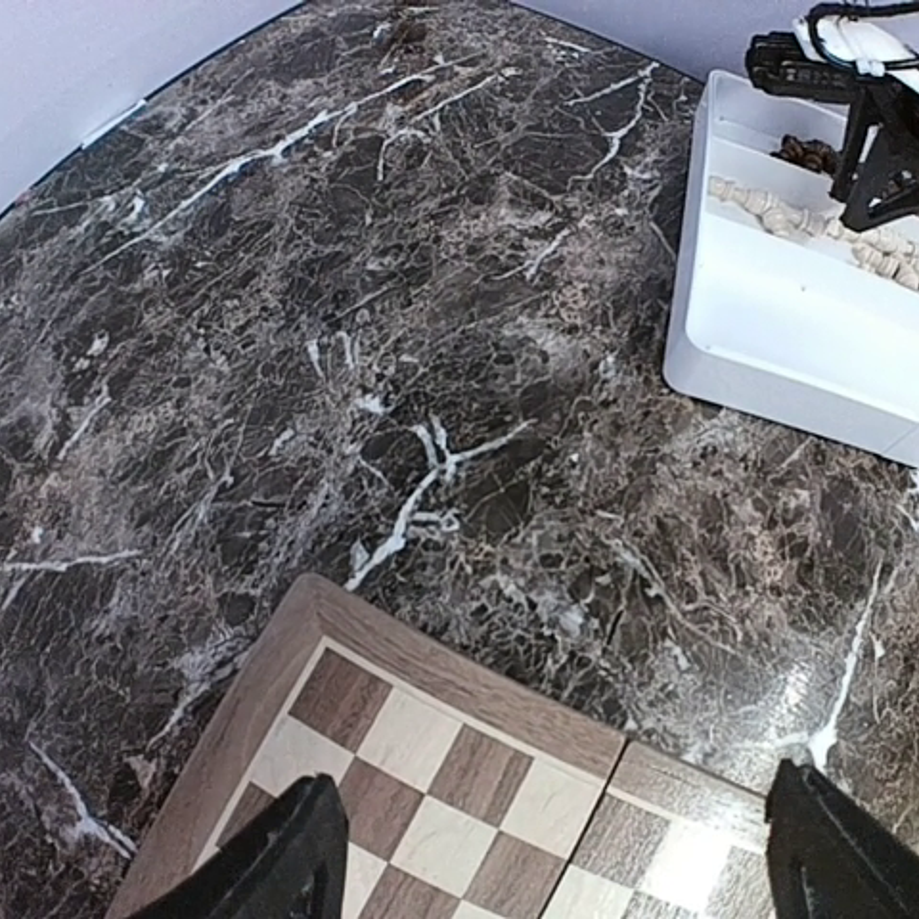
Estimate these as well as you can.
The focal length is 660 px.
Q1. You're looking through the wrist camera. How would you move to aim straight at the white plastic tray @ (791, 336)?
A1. right by 13.9 cm, up by 0.9 cm

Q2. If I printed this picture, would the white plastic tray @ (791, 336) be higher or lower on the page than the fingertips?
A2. higher

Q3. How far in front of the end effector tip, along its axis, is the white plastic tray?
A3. 29.1 cm

